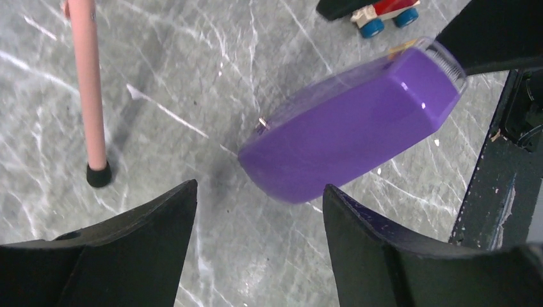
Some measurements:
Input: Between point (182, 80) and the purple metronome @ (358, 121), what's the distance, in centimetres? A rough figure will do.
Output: About 21 cm
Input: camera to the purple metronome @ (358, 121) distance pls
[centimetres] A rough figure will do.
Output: About 16 cm
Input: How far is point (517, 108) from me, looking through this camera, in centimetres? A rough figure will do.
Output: About 42 cm
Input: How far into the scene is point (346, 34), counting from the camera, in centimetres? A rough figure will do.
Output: About 37 cm
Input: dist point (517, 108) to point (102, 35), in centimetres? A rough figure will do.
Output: About 57 cm
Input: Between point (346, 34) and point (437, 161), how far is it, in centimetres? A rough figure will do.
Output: About 21 cm
